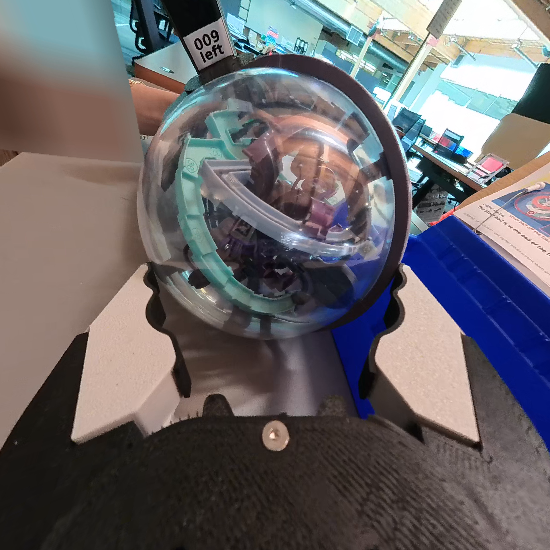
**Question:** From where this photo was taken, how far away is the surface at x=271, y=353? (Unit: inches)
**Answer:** 7.5 inches

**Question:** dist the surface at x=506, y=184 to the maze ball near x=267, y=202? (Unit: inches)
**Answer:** 16.1 inches

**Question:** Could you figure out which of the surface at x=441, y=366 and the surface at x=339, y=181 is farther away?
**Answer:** The surface at x=339, y=181

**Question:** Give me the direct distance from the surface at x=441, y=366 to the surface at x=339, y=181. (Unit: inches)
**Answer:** 3.2 inches

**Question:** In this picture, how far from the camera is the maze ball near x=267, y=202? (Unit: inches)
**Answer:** 4.0 inches

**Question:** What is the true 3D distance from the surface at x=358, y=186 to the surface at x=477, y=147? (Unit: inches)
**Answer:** 251.6 inches

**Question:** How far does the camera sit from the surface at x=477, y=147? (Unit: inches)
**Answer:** 177.5 inches

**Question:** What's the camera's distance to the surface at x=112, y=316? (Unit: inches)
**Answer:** 3.4 inches

